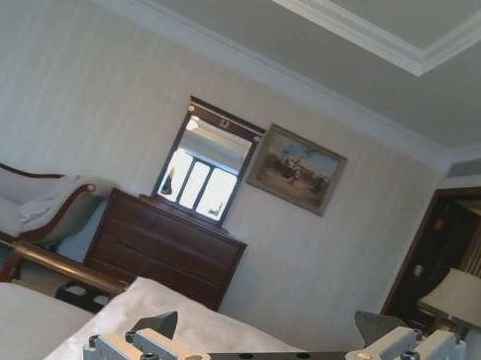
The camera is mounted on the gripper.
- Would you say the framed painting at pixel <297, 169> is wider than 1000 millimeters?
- no
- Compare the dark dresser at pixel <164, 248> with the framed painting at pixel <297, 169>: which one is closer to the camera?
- the dark dresser
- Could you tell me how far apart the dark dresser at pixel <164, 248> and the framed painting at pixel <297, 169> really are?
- 57 inches
